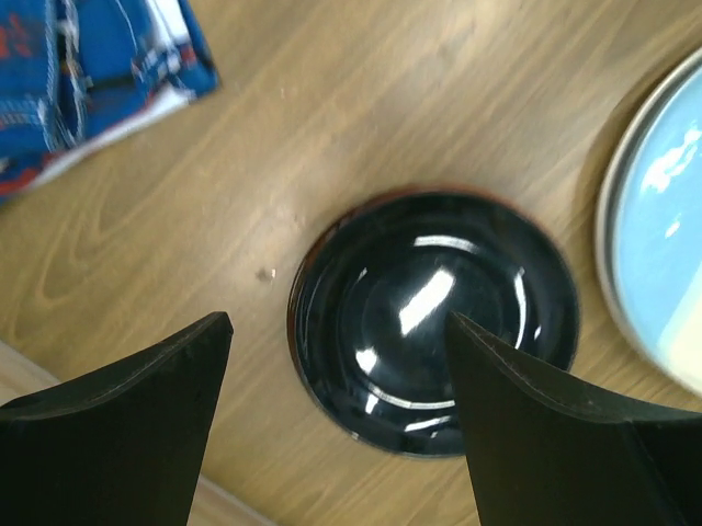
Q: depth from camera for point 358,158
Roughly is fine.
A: around 24 cm
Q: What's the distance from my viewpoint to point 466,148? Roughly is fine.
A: around 24 cm
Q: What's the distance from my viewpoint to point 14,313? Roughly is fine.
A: around 26 cm
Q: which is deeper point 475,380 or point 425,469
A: point 425,469
